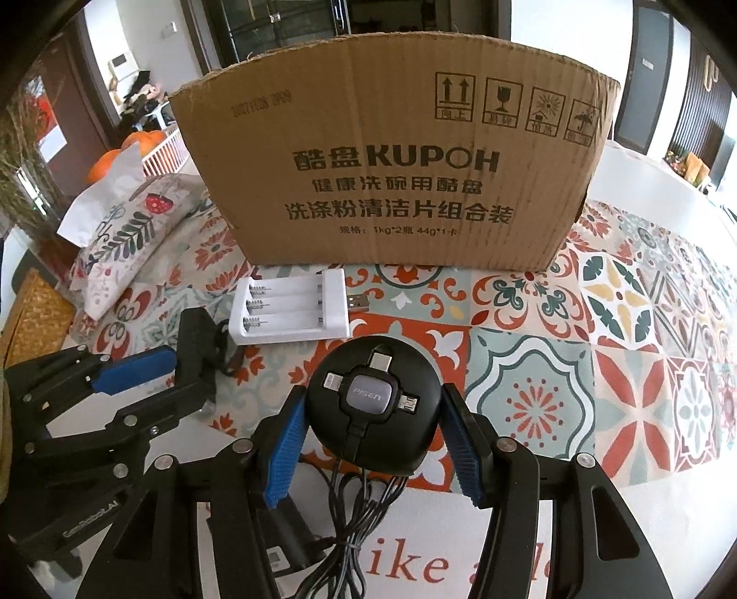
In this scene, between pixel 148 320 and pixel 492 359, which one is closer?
pixel 492 359

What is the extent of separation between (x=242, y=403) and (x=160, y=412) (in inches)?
2.50

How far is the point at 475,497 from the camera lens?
6.4 cm

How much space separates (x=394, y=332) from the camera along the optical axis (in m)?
0.175

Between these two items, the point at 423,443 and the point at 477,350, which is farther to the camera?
the point at 477,350

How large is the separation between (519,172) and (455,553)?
0.197 metres

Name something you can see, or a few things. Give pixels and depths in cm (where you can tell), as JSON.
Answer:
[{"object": "white battery charger", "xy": [290, 307], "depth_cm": 17.3}, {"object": "round black PISEN cable hub", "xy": [373, 401]}, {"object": "woven mat", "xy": [32, 318]}]

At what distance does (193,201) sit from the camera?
0.277 metres

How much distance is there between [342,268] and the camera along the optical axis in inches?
7.27

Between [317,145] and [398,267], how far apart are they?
0.105 m

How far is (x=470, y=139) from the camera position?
10.5cm

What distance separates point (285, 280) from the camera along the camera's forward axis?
0.605 feet

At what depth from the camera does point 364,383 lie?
0.333 feet

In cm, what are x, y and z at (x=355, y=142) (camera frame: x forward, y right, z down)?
(11.5, -0.8, -8.2)

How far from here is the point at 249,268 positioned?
218mm

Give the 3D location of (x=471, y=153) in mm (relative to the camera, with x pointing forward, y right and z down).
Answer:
(112, 46, -77)

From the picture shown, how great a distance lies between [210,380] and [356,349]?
0.323ft

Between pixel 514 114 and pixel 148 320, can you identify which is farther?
pixel 148 320
